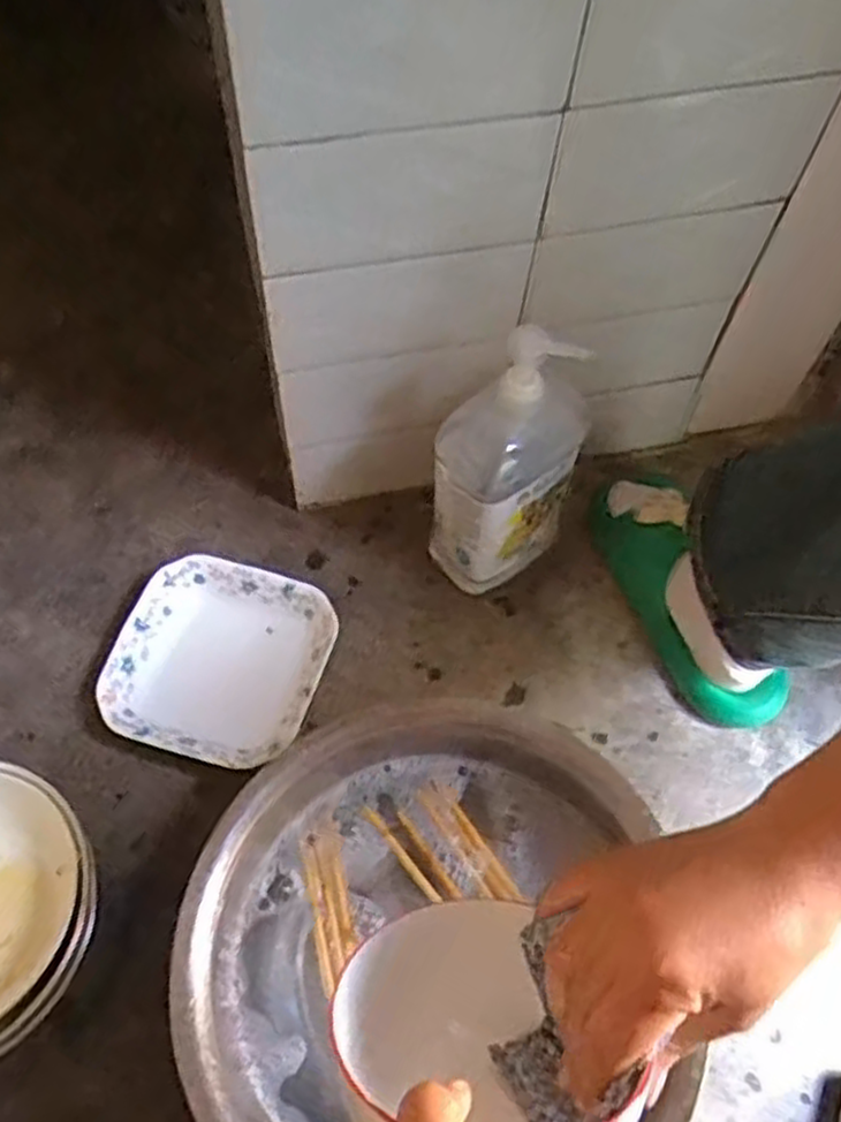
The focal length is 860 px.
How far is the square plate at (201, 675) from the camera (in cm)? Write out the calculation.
Edges: (119, 630), (314, 696)
Real span ≈ 18.0 cm
Span in the image = sqrt((314 - 119)^2 + (696 - 630)^2) = 206 px
Depth = focal length * real span / span in the image = 860 * 18.0 / 206 = 75.1 cm
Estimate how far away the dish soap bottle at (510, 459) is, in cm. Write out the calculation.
Edges: (542, 329), (463, 590)
Real span ≈ 22.8 cm
Span in the image = sqrt((542 - 463)^2 + (590 - 329)^2) = 273 px
Depth = focal length * real span / span in the image = 860 * 22.8 / 273 = 71.8 cm
